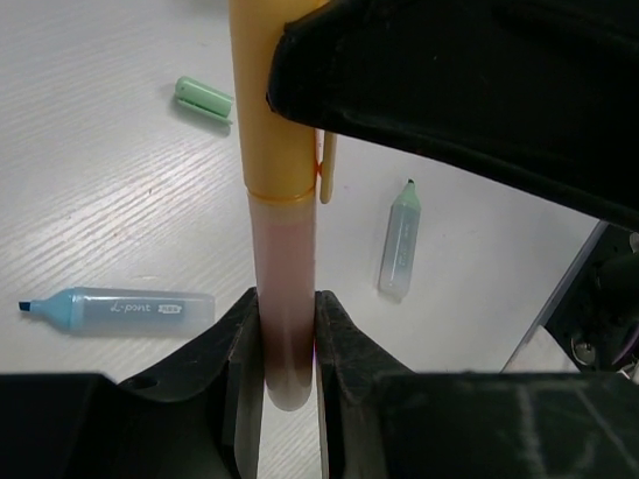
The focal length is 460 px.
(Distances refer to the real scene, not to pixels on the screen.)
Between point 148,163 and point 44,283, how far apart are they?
0.322 ft

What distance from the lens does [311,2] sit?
0.232ft

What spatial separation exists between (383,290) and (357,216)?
2.41 inches

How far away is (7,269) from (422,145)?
252 mm

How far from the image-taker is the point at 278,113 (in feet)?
0.246

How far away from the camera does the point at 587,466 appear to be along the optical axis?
31 millimetres

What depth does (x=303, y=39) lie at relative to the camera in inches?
2.68

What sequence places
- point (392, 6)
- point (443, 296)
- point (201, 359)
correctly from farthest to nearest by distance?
point (443, 296)
point (201, 359)
point (392, 6)

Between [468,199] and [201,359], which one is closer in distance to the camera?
[201,359]

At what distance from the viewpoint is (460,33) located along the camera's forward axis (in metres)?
0.067

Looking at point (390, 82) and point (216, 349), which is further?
point (216, 349)

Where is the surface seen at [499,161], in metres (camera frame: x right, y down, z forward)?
(0.030, -0.013, 0.076)

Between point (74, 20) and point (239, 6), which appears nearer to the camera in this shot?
point (239, 6)

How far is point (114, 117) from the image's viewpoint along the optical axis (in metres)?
0.297

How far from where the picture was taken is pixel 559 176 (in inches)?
3.00

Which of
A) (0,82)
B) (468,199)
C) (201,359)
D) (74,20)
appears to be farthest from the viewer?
(468,199)

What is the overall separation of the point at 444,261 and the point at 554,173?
31.5cm

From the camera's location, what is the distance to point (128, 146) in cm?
29.5

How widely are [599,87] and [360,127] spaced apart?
0.118 feet

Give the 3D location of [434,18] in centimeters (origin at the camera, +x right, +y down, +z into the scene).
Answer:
(1.7, -3.2, 6.6)

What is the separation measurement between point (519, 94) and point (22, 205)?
10.76 inches

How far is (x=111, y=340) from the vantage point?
25.4 cm

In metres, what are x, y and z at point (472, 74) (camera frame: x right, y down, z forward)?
(0.023, -0.025, 0.070)
